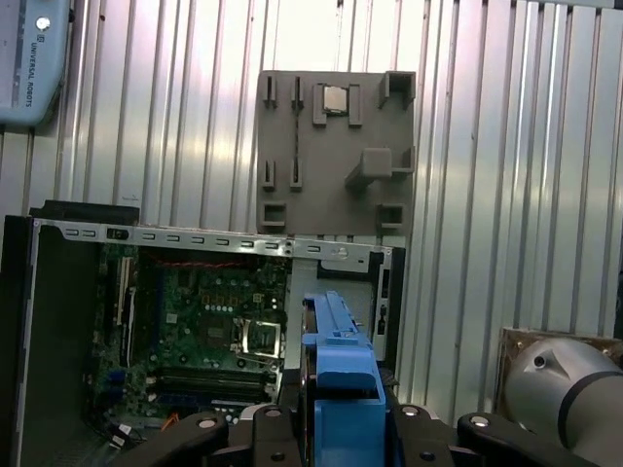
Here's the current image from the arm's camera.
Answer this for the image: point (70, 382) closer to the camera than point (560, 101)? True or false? true
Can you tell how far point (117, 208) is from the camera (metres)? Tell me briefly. Depth: 0.377 metres.
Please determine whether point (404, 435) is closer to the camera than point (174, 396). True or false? true
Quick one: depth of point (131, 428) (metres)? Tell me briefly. 0.468 metres or so.
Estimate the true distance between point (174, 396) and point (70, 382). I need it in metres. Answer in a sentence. I get 0.120 metres.
